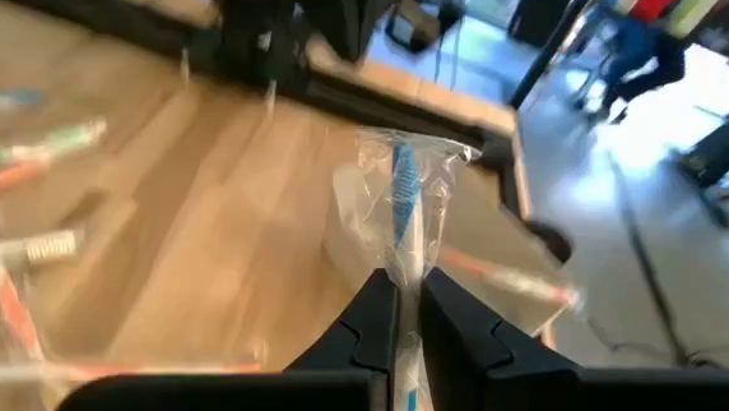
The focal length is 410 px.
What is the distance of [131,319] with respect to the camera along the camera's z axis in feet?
0.971

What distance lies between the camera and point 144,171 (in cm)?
38.7

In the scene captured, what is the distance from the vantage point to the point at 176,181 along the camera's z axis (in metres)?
0.390

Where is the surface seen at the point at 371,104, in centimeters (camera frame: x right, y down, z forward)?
(1.0, -13.6, 55.6)

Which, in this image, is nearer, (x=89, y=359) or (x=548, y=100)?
(x=89, y=359)

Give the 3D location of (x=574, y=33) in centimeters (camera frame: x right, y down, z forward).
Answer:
(112.0, -91.6, 218.5)

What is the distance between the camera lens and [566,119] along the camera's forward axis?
2.811 meters

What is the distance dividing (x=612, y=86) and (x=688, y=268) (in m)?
1.326

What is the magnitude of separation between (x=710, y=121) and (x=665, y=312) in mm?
2362

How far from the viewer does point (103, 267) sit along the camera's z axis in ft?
1.036

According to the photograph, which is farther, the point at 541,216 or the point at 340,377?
the point at 541,216

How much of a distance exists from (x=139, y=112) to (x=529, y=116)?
2628mm

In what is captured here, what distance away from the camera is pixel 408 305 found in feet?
0.314

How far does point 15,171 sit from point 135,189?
89mm

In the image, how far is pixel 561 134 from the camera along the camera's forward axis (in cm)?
261.9

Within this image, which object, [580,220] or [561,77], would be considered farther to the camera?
[561,77]

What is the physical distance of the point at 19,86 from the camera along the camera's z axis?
0.411 m

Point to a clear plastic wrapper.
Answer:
[405, 206]
